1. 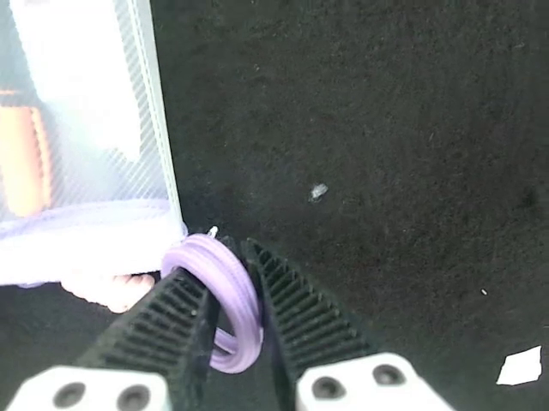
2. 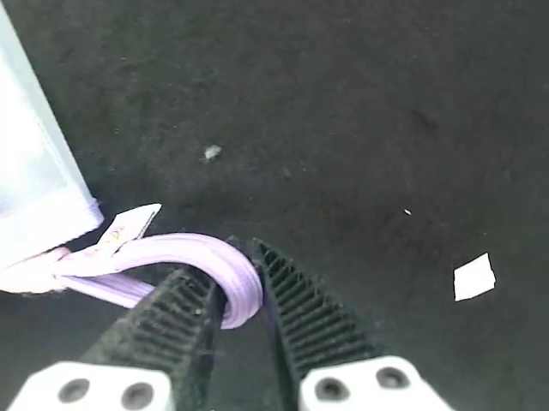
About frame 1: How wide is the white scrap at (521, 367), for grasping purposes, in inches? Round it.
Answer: 1 in
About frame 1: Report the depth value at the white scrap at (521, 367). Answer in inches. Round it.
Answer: 9 in
